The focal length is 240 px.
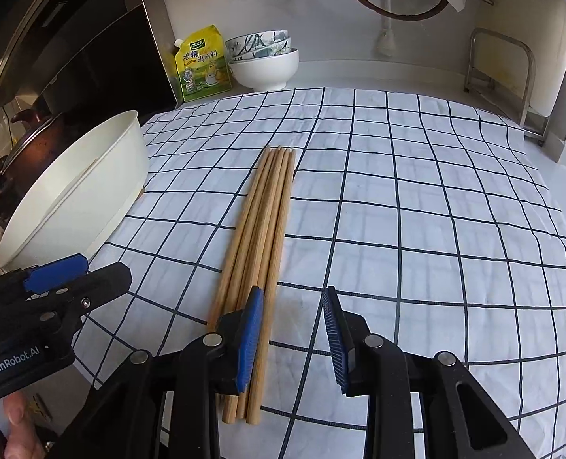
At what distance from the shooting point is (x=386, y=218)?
0.557ft

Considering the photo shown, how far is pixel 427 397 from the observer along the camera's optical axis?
2.12 inches

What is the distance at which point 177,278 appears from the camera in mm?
166

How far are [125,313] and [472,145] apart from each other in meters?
0.400

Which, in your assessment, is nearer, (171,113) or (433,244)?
(433,244)

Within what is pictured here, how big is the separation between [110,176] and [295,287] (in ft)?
0.644

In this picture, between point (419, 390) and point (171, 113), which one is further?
point (171, 113)

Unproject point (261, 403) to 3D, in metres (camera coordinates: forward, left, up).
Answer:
(0.104, 0.012, -0.092)

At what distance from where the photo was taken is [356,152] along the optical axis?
22.9cm

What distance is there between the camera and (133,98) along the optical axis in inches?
17.97

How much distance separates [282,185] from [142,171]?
171 millimetres

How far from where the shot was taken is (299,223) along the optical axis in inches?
7.11

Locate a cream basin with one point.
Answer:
[78,191]

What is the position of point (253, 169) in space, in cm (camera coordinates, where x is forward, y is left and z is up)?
(23.8, 2.9, 6.0)

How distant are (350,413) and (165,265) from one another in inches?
6.47

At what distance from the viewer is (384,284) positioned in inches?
5.41

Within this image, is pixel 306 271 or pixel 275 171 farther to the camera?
pixel 275 171

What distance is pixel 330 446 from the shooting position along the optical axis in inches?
3.24
